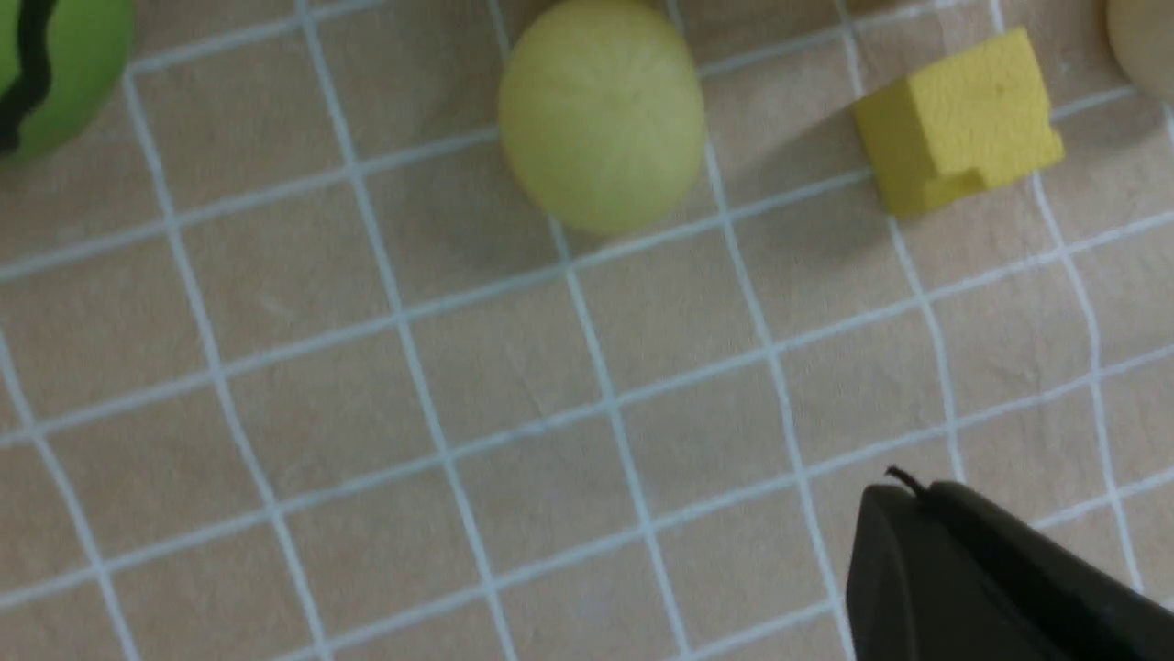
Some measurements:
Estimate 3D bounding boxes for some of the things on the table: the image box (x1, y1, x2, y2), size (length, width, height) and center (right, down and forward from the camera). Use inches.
1. yellow block: [854, 28, 1064, 217], [1.5, 1.4, 1.3], [3.9, -2.2, 9.0] in

